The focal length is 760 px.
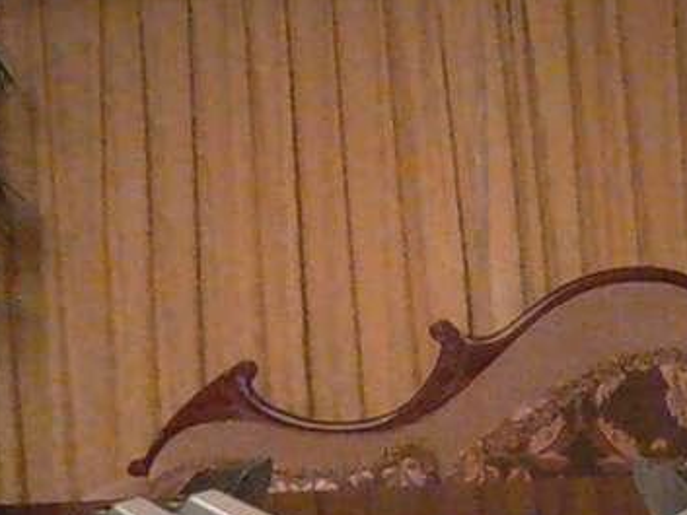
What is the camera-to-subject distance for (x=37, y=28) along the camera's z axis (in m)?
2.835

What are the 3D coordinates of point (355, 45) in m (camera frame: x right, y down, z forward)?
(0.046, -0.724, 2.650)

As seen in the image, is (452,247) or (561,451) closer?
(561,451)

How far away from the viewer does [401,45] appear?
2.620 m

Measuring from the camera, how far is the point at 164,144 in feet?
8.960

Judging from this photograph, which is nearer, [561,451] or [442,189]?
[561,451]

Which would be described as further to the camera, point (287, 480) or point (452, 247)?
point (452, 247)

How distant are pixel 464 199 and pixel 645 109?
2.219 feet

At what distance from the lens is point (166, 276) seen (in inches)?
106.66

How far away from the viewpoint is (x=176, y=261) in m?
2.705

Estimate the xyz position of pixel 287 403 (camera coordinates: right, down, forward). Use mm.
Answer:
(-188, 501, 2611)

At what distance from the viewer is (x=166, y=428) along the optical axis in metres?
2.129

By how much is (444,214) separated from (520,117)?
0.416 m

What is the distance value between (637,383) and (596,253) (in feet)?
2.857

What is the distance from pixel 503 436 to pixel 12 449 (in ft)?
6.028

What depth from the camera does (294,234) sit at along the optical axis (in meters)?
2.640

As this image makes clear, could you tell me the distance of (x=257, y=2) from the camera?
8.912 feet

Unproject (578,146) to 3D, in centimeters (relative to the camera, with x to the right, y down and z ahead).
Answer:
(79.2, -37.3, 251.0)

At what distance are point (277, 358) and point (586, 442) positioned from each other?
1239mm

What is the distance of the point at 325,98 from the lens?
2.652m

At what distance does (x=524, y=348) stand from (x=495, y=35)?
3.823ft
